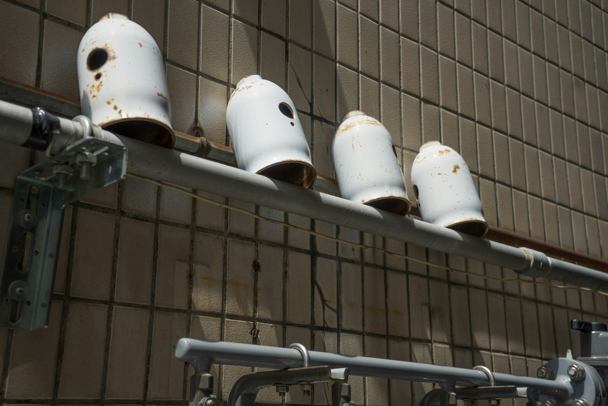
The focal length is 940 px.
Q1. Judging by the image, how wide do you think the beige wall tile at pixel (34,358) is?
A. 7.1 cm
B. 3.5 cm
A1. A

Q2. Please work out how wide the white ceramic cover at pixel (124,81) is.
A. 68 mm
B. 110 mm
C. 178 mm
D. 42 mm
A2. B

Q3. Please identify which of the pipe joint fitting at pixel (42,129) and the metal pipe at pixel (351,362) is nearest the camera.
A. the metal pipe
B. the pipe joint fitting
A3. B

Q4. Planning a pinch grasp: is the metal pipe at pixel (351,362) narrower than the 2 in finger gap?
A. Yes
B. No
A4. A

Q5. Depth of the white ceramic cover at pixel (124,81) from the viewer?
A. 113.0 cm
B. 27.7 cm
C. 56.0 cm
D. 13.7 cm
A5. A

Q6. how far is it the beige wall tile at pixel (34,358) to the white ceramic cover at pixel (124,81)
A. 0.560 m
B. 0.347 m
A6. B

